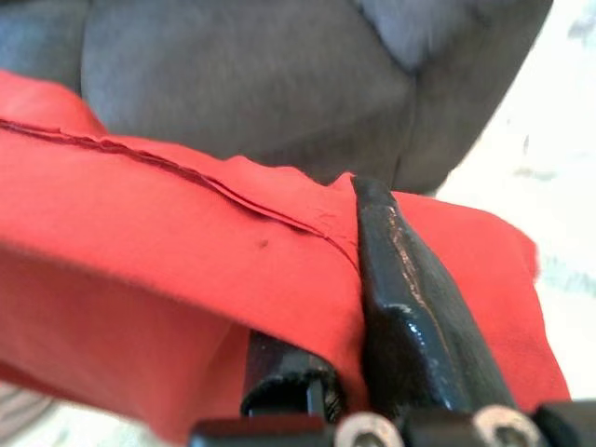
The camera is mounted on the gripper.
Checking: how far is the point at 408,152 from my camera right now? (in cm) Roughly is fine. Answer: 68
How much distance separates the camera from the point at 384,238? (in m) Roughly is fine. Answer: 0.06
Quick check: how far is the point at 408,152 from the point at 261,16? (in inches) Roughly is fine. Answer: 13
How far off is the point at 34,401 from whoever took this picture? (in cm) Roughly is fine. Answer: 67
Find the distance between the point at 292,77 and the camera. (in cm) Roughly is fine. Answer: 56
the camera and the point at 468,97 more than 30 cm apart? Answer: yes
